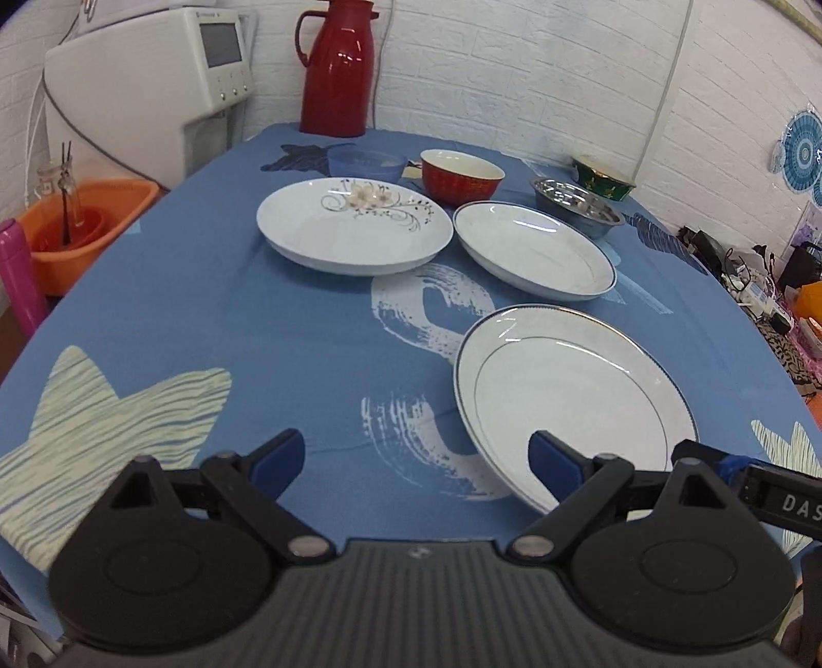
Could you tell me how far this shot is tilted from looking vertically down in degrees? 49
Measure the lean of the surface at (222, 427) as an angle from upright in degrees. 90
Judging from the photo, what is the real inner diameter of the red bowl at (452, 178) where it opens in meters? 0.098
